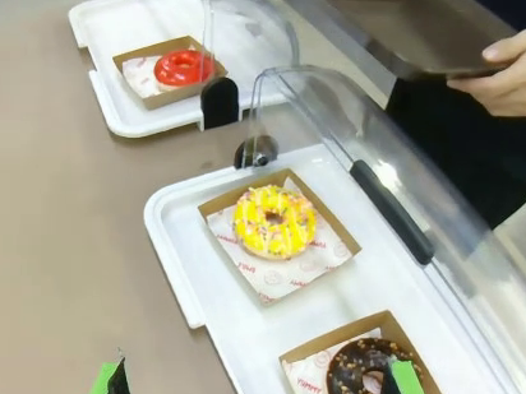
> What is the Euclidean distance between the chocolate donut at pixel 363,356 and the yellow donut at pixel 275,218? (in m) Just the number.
0.180
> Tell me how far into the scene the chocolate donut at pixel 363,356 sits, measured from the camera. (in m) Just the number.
0.421
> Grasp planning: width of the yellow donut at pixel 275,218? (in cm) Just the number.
9.0
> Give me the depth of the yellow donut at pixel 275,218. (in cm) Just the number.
51.1
